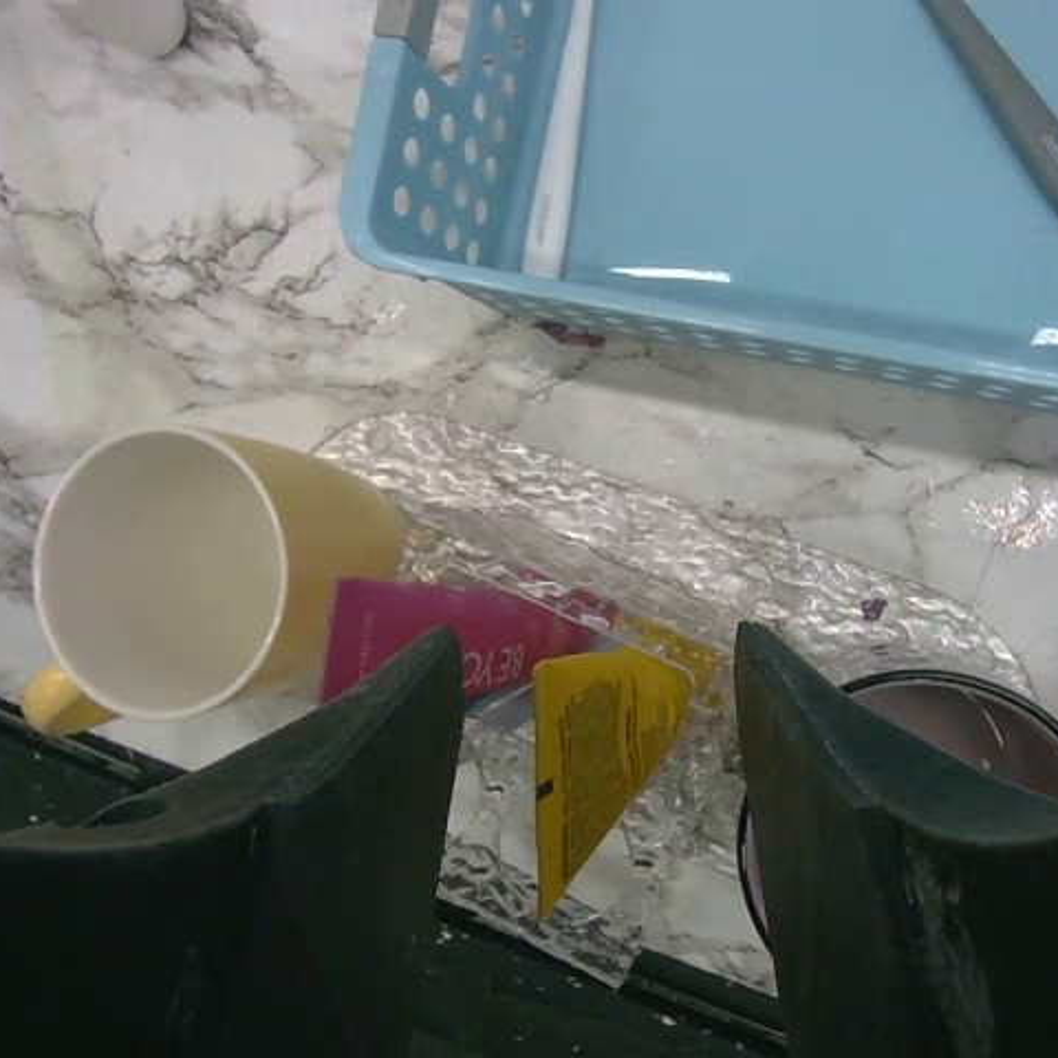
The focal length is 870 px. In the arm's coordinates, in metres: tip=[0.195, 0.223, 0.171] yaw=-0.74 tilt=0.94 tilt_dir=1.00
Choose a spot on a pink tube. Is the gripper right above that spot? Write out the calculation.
Pink tube: at (508, 633)
Going straight down, the gripper lands at: (720, 613)
Gap right in the picture ≈ -0.045 m
Gap up in the picture ≈ -0.002 m
Picture right, in the arm's axes = (cos(yaw), sin(yaw)) = (cos(-0.74), sin(-0.74)) = (0.738, -0.674)
Picture up, in the arm's axes = (-sin(yaw), cos(yaw)) = (0.674, 0.738)
Move = gap right × picture right + gap up × picture up = -0.045 × (0.738, -0.674) + (-0.002) × (0.674, 0.738) = (-0.035, 0.029) m
Target = tip + move = (0.195, 0.223) + (-0.035, 0.029) = (0.160, 0.252) m
Length of the move = √((-0.035)² + 0.029²) = 0.045 m
Lined up (within 0.02 m)? 0.045 ≥ 0.02, so no
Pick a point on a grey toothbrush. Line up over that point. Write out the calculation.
Grey toothbrush: at (1056, 164)
Going straight down, the gripper lands at: (720, 613)
Gap right in the picture ≈ 0.110 m
Gap up in the picture ≈ 0.142 m
Picture right, in the arm's axes = (cos(yaw), sin(yaw)) = (cos(-0.74), sin(-0.74)) = (0.738, -0.674)
Picture up, in the arm's axes = (-sin(yaw), cos(yaw)) = (0.674, 0.738)
Move = gap right × picture right + gap up × picture up = 0.110 × (0.738, -0.674) + 0.142 × (0.674, 0.738) = (0.177, 0.031) m
Target = tip + move = (0.195, 0.223) + (0.177, 0.031) = (0.372, 0.254) m
Length of the move = √(0.177² + 0.031²) = 0.180 m
Lined up before the move (within 0.02 m)? 0.180 ≥ 0.02, so no
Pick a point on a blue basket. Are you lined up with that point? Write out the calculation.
Blue basket: at (772, 214)
Going straight down, the gripper lands at: (720, 613)
Gap right in the picture ≈ 0.021 m
Gap up in the picture ≈ 0.138 m
Picture right, in the arm's axes = (cos(yaw), sin(yaw)) = (cos(-0.74), sin(-0.74)) = (0.738, -0.674)
Picture up, in the arm's axes = (-sin(yaw), cos(yaw)) = (0.674, 0.738)
Move = gap right × picture right + gap up × picture up = 0.021 × (0.738, -0.674) + 0.138 × (0.674, 0.738) = (0.109, 0.088) m
Target = tip + move = (0.195, 0.223) + (0.109, 0.088) = (0.304, 0.311) m
Length of the move = √(0.109² + 0.088²) = 0.140 m
Lined up (within 0.02 m)? 0.140 ≥ 0.02, so no
